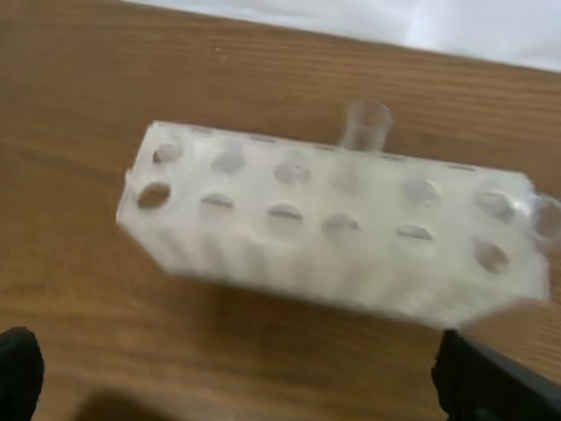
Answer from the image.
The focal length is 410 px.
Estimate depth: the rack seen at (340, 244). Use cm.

around 17.5 centimeters

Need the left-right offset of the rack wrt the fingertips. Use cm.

4.3 centimeters to the right

